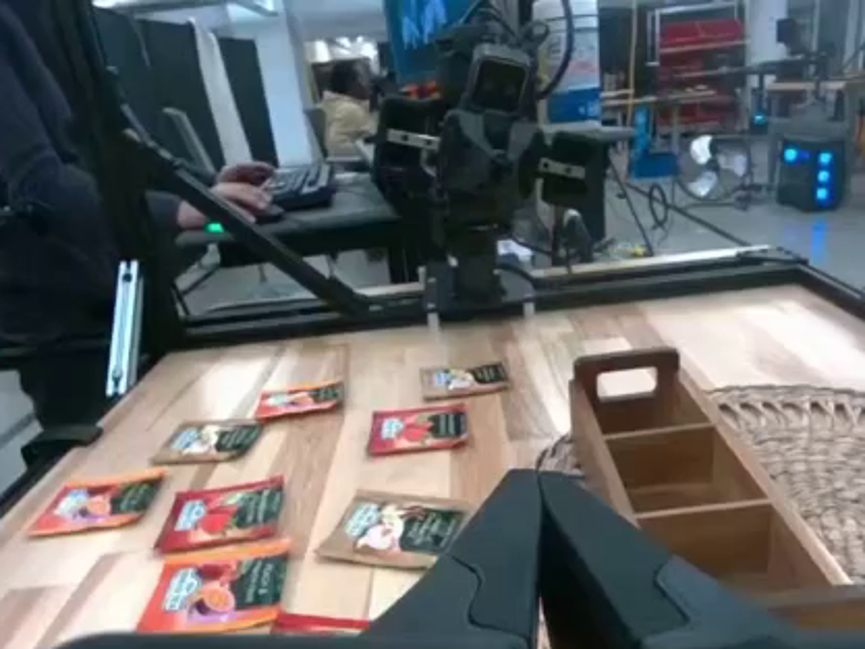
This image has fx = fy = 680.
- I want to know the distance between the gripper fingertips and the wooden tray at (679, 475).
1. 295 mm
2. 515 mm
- 1.
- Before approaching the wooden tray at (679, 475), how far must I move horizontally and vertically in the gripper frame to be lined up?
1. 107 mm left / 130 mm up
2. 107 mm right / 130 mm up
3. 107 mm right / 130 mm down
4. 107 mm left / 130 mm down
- 3.
